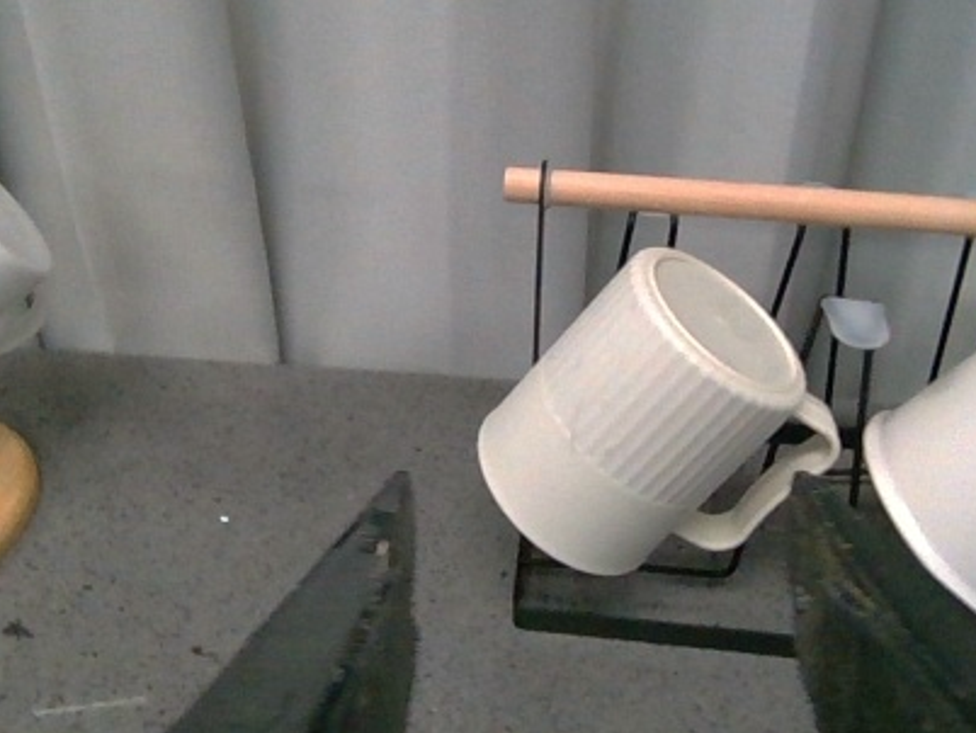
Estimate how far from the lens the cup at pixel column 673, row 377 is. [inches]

Around 11.9 inches

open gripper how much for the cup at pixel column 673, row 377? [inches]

Around 4.4 inches

